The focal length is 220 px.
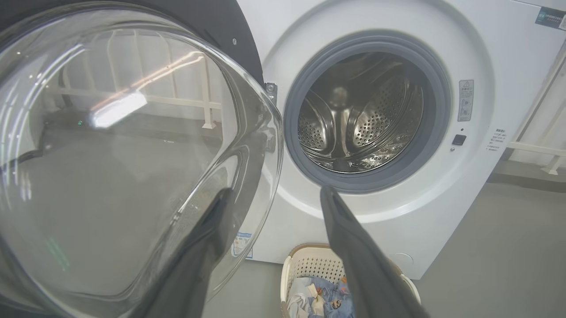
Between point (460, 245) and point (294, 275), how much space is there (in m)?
0.656

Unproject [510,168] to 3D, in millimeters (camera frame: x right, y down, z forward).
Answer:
(1383, 92, 1259)

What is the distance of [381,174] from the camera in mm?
496

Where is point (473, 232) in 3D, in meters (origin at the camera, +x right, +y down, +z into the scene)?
(0.767, 0.315, 0.845)

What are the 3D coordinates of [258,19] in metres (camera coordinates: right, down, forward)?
(-0.038, -0.216, 0.348)

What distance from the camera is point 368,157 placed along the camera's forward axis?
489 mm

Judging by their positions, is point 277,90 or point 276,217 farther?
point 276,217

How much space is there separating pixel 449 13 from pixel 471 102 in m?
0.169

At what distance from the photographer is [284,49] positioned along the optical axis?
37.8 cm

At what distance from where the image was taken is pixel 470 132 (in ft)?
1.383

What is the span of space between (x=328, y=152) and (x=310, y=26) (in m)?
0.256

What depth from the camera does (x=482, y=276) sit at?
0.662 metres

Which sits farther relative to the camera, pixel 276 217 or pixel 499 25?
pixel 276 217

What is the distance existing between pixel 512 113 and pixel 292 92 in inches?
15.97

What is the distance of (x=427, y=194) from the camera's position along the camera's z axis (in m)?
0.490

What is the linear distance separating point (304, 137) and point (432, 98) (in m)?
0.249

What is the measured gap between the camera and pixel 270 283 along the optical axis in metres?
0.598

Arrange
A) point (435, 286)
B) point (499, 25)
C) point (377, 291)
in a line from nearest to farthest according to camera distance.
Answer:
1. point (377, 291)
2. point (499, 25)
3. point (435, 286)

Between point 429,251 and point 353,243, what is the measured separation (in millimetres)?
643

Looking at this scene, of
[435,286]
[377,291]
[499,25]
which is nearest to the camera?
[377,291]

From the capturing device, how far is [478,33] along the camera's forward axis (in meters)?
0.330

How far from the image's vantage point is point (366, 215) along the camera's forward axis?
0.538m

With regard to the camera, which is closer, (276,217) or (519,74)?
(519,74)
